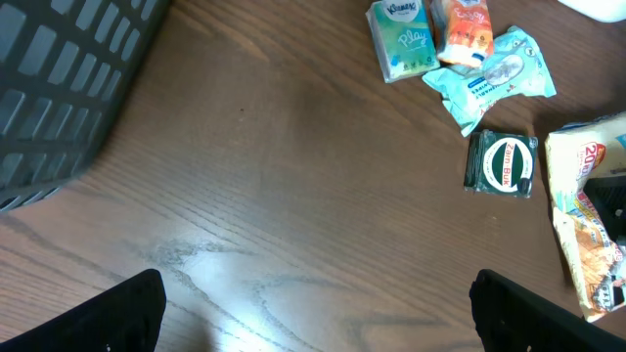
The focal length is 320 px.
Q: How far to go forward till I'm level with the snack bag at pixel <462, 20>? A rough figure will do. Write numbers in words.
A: ten inches
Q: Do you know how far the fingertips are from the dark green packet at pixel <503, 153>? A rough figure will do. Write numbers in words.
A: twelve inches
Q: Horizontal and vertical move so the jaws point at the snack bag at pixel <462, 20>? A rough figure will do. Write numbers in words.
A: five inches to the right / three inches up
